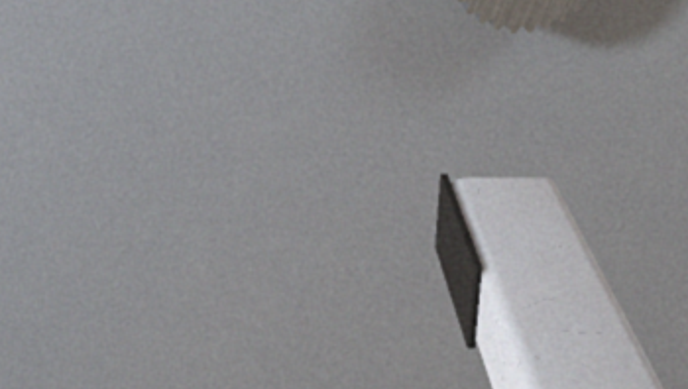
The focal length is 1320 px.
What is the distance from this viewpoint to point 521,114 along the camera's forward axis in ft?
1.389

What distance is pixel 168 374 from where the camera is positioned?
0.453m

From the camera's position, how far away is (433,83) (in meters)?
0.415

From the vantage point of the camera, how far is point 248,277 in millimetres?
439

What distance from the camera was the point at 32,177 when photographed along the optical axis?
1.356ft

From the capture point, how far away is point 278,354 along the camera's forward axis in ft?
1.492
